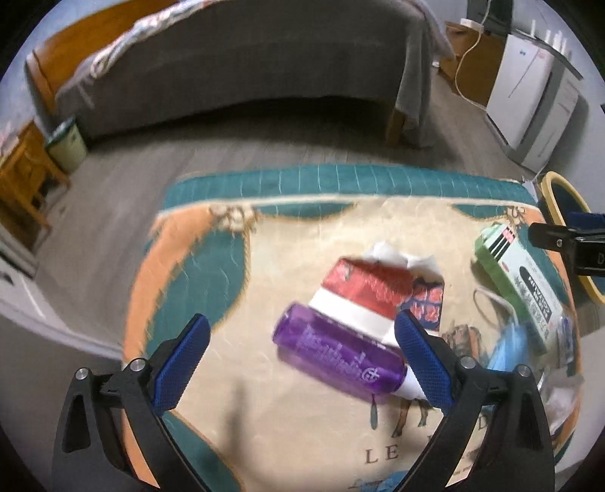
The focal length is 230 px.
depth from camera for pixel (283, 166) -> 0.583 metres
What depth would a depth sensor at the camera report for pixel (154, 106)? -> 0.635 metres
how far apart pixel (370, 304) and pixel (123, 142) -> 1.233 metres
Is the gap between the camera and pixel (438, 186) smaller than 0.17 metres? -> no
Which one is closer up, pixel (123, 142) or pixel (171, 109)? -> pixel (171, 109)
